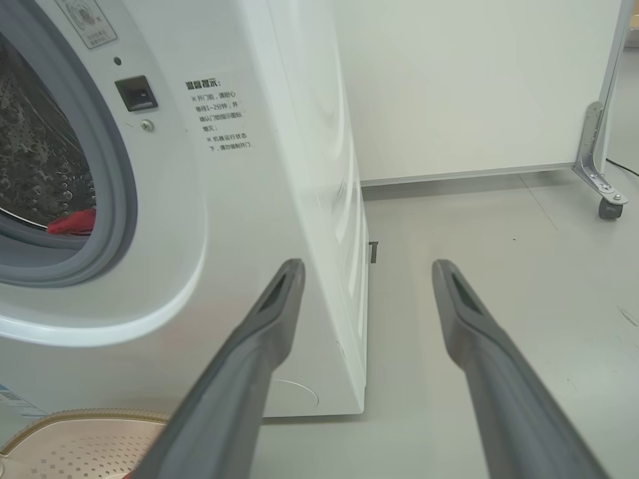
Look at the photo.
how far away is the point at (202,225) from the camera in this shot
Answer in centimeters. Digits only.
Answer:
29.3
